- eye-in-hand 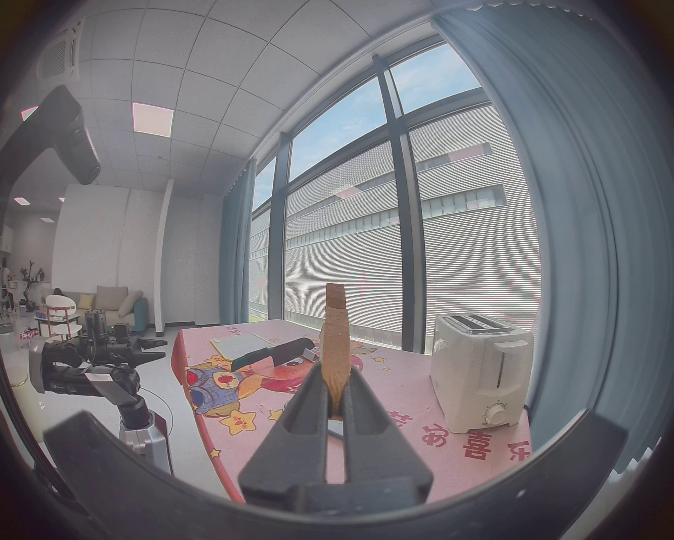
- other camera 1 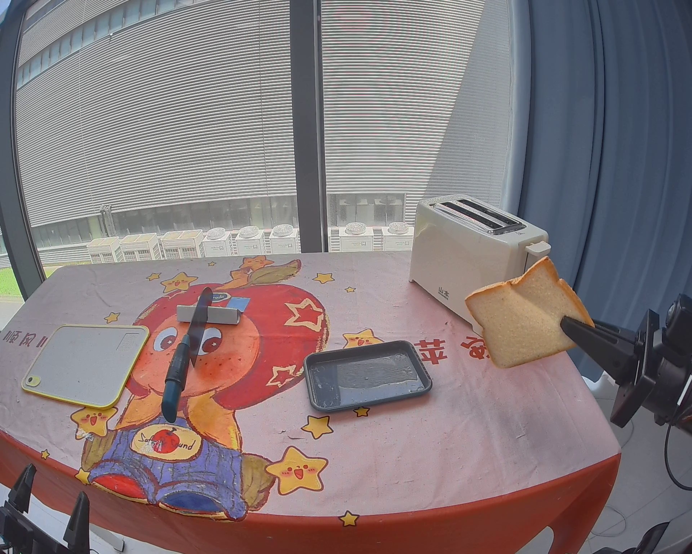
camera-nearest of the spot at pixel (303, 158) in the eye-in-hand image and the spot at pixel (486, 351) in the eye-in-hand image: the spot at pixel (486, 351) in the eye-in-hand image
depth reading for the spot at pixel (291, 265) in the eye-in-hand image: 1.83 m
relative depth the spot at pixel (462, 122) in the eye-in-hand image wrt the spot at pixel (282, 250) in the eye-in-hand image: -1.23 m
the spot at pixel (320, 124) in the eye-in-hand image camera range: 1.65 m
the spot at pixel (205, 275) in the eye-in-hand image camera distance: 3.23 m
